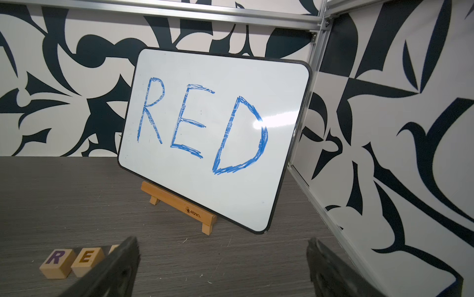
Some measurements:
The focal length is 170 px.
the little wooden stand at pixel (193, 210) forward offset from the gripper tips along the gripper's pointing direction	7.3in
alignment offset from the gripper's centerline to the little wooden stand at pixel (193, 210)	2.9in left; 6.5in down
